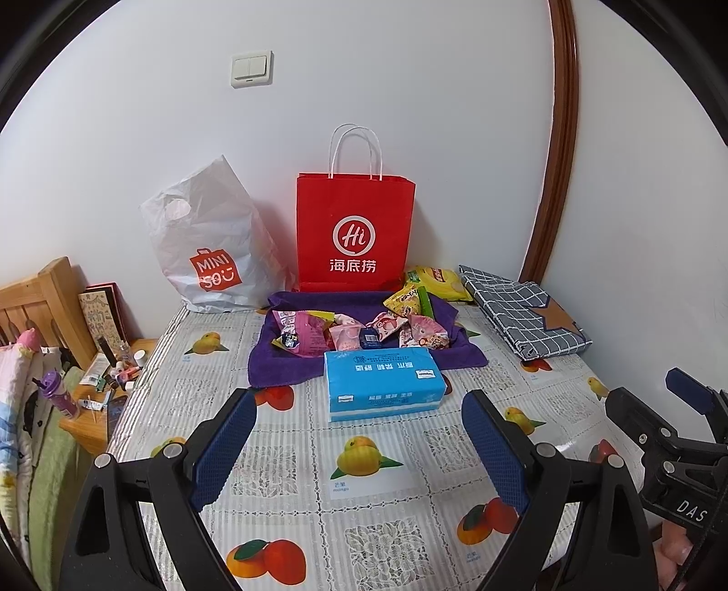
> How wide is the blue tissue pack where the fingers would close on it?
Around 94 mm, I'd say.
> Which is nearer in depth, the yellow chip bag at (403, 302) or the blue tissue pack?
Closer: the blue tissue pack
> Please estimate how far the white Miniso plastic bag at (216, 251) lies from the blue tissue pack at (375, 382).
370 mm
